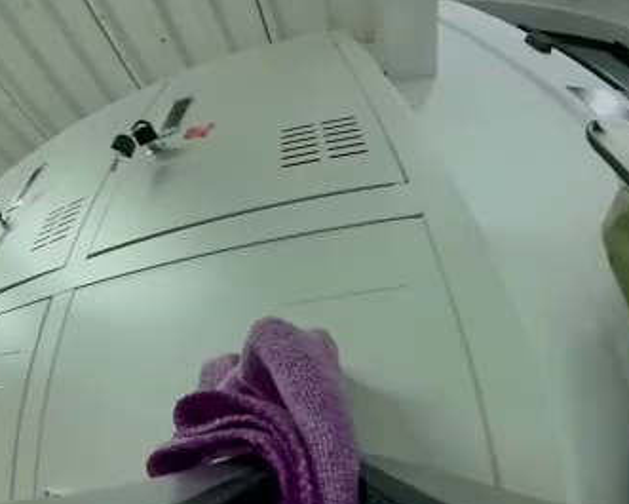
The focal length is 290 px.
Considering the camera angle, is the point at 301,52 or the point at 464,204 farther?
the point at 301,52

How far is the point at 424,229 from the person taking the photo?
16.8cm

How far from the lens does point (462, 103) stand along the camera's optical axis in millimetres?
1107

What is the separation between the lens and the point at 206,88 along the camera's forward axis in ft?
1.292

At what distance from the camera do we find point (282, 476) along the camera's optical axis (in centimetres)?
7.1

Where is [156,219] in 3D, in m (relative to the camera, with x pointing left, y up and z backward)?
(0.127, 0.030, -0.222)

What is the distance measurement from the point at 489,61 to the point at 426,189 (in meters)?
1.810

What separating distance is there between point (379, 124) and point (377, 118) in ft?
0.037

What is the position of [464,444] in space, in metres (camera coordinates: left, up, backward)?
(-0.064, -0.079, -0.096)

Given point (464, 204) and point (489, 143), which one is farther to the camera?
point (489, 143)

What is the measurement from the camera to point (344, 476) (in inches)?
2.73

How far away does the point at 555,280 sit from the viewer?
0.572 metres

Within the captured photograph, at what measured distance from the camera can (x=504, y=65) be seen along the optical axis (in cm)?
133.1

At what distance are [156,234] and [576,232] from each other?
0.937 m

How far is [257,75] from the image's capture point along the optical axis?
0.379m

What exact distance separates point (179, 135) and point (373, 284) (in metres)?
0.284

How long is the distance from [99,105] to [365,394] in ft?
6.714

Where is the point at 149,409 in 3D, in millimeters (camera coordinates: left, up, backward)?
(91, -81, -128)

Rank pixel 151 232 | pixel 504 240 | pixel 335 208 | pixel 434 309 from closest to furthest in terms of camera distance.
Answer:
pixel 434 309 < pixel 335 208 < pixel 151 232 < pixel 504 240

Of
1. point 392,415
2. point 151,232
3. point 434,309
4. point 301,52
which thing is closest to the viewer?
point 392,415

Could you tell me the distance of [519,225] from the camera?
0.687 metres

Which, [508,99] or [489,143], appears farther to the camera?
[508,99]

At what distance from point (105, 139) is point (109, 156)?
0.080 m
